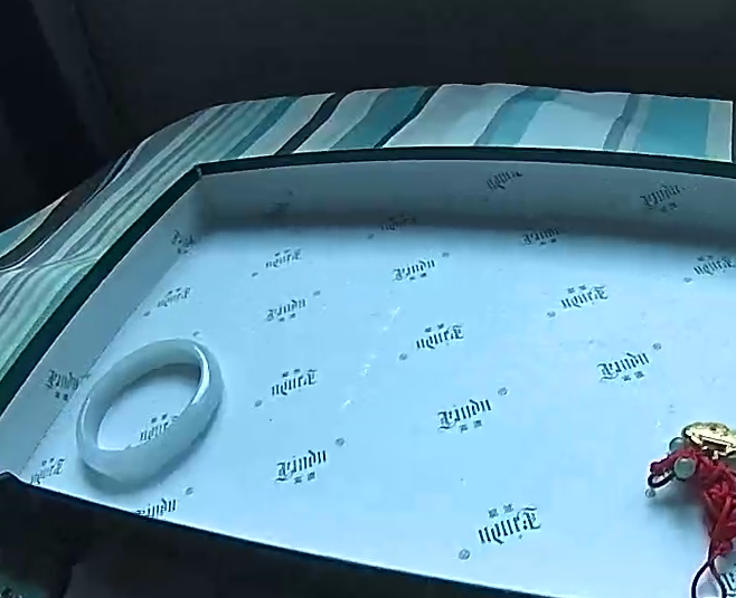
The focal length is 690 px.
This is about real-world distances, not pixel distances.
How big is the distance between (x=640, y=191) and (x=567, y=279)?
0.187 ft

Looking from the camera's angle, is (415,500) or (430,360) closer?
(415,500)

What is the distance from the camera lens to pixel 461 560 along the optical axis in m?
0.188

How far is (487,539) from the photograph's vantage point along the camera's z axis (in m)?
0.191

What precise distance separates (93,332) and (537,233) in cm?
21.8

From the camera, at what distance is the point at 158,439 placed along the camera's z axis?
24.9cm

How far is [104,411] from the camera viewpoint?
0.287 m

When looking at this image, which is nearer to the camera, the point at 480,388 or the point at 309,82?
the point at 480,388

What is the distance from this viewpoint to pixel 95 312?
0.324 m

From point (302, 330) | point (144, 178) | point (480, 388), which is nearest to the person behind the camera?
point (480, 388)

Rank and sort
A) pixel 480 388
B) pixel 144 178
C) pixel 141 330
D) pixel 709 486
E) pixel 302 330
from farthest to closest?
pixel 144 178, pixel 141 330, pixel 302 330, pixel 480 388, pixel 709 486

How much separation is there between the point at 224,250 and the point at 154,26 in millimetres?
645

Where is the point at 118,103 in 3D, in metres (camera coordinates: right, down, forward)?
(-0.389, -0.305, 0.964)

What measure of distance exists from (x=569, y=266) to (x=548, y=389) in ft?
0.239

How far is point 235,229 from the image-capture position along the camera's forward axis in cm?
38.3

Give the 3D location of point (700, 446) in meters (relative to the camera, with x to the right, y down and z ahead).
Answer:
(0.100, 0.043, 0.186)

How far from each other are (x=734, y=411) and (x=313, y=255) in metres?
0.209

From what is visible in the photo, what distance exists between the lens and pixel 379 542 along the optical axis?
200 mm

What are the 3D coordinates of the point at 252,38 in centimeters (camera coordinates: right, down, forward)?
(-16.2, -33.1, 82.2)

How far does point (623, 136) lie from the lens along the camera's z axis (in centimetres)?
38.2

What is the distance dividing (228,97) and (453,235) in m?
0.664

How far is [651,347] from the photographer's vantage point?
23.5cm

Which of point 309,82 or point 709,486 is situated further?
point 309,82
